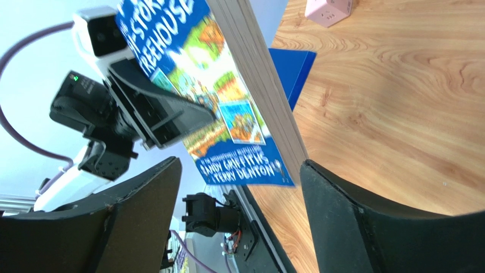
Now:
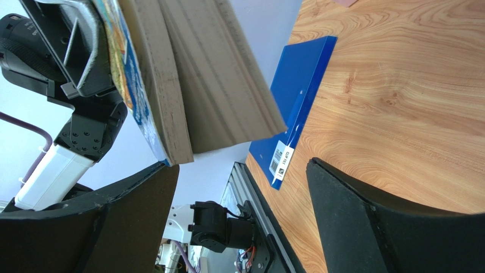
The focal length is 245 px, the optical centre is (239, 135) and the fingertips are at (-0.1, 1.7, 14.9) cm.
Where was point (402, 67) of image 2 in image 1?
[367, 94]
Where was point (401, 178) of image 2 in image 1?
[360, 183]
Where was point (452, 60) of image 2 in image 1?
[401, 97]
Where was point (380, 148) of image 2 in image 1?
[347, 157]
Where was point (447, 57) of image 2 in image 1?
[398, 94]
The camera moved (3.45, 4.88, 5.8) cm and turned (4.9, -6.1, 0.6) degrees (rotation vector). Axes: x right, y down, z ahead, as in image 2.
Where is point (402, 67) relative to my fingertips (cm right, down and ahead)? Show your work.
Same point in image 1: (367, 94)
Lens distortion: small
Corrected for the turn = (367, 94) rotated by (-4.9, 6.1, -0.6) degrees = (400, 112)
Parallax in y = 112 - 67 = 45 px
Pixels from centre = 112 - 135 = -23 px
Depth = (focal length * move down - pixels from centre * move ahead) / parallax = (245 * 4.88 - (-23) * 5.8) / 45 = (1195.6 - (-133.4)) / 45 = 1329 / 45 = 29.5 cm
Right of the camera ~ 19.9 cm
Down from the camera ~ -8.4 cm
Offset = (right, down, depth) - fingertips = (19.9, -8.4, 29.5) - (-0.1, 1.7, 14.9) = (20.0, -10.1, 14.6) cm
Between the fingers? no
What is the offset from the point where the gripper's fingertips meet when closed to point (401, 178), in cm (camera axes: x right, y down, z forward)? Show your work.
Same point in image 1: (360, 183)
Lens distortion: small
Corrected for the turn = (360, 183) rotated by (-4.9, 6.1, -0.6) degrees = (398, 207)
Parallax in y = 207 - 178 = 29 px
Pixels from centre = 207 - 135 = 72 px
Depth = (focal length * move down - pixels from centre * move ahead) / parallax = (245 * 4.88 - 72 * 5.8) / 29 = (1195.6 - 417.6) / 29 = 778 / 29 = 26.8 cm
Right of the camera ~ 17.9 cm
Down from the camera ~ 4.8 cm
Offset = (right, down, depth) - fingertips = (17.9, 4.8, 26.8) - (-0.1, 1.7, 14.9) = (18.0, 3.1, 11.9) cm
Between the fingers? no
